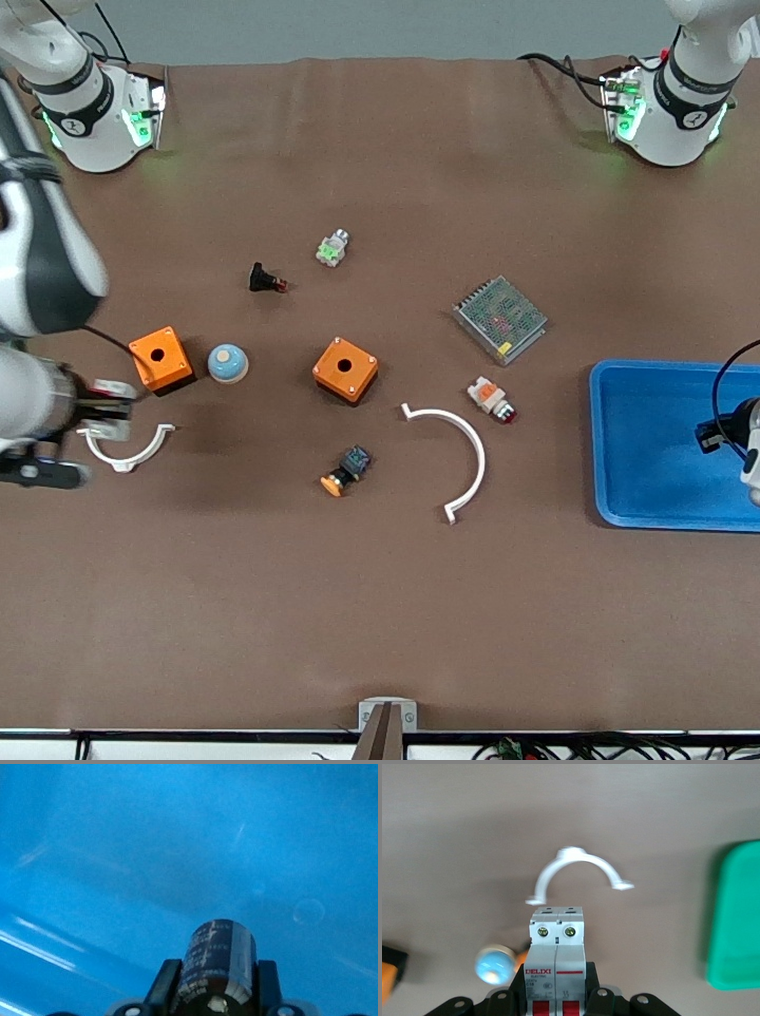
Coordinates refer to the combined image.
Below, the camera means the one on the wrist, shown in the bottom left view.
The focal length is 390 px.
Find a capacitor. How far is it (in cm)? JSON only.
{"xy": [217, 979], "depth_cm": 12.3}
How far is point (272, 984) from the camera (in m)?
0.140
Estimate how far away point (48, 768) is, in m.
0.189
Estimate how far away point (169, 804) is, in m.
0.190
